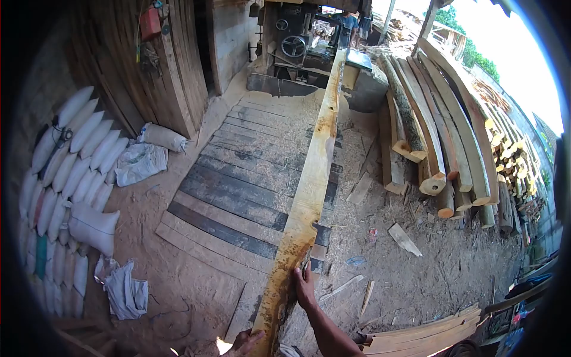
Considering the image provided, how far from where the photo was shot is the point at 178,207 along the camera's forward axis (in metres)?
1.451

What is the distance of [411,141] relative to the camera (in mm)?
1174

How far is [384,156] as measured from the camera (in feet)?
5.681

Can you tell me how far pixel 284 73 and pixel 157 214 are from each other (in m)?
2.384

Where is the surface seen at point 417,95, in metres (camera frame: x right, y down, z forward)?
(1.782, -1.143, 1.867)

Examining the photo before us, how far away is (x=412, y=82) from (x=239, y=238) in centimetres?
308.3

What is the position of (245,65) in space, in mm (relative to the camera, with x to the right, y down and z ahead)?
(-746, -1919, 2623)

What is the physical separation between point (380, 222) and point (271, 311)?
143.3 cm

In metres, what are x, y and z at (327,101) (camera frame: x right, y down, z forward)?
(0.262, -0.519, 1.146)

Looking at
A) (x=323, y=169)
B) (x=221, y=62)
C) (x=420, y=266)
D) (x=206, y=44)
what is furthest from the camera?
(x=221, y=62)

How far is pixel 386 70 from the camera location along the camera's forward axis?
2257mm

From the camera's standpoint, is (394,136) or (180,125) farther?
(180,125)

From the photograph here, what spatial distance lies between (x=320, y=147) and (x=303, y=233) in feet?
1.489

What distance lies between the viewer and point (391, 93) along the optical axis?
1.767 m

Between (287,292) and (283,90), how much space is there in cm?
241.5

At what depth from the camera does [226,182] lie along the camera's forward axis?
1633 mm

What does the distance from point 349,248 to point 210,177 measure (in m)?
1.429

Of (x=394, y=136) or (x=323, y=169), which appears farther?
(x=394, y=136)

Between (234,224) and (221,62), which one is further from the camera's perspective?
(221,62)

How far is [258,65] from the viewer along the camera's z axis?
6.913 feet

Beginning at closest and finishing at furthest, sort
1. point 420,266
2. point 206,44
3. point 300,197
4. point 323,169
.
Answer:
point 300,197, point 323,169, point 420,266, point 206,44

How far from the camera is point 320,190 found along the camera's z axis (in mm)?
758

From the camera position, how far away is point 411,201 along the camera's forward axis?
1.533m
